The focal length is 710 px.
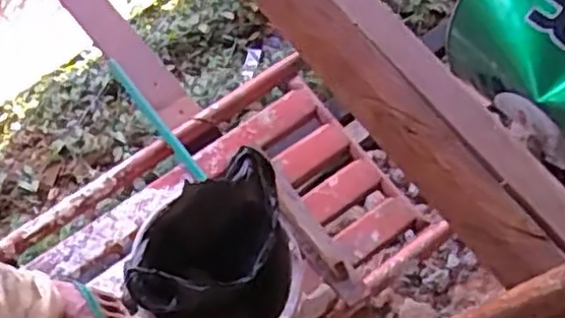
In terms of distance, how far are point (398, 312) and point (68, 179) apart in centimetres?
136.8

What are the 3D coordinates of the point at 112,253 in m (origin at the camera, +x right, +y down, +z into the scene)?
(-0.343, 0.191, 1.394)

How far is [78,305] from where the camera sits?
1267 mm

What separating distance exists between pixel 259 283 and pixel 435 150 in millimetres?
434

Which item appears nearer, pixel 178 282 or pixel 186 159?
pixel 178 282

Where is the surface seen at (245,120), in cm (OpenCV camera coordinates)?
(-8.3, -8.3, 156.2)

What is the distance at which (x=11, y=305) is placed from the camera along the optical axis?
92.9 centimetres

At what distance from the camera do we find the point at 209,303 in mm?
1149

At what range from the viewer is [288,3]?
941 millimetres

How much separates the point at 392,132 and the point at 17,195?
2.240 metres

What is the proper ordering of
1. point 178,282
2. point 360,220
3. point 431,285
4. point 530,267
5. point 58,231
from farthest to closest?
point 431,285 > point 360,220 > point 58,231 > point 178,282 > point 530,267

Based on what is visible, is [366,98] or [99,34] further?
[99,34]

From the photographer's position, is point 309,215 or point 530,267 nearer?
point 530,267

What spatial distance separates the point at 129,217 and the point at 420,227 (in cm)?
61.0

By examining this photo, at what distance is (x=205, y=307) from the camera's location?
1150 mm

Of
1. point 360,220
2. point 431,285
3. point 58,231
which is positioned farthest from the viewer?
point 431,285

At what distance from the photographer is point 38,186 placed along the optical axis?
2788 mm

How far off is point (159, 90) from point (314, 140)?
1.211ft

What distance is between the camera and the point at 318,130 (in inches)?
62.43

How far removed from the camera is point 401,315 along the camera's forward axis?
2.594 meters

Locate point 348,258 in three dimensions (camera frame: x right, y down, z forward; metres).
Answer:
(0.129, 0.202, 1.459)

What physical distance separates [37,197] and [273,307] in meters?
1.849

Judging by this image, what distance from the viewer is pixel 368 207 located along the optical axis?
5.109 feet
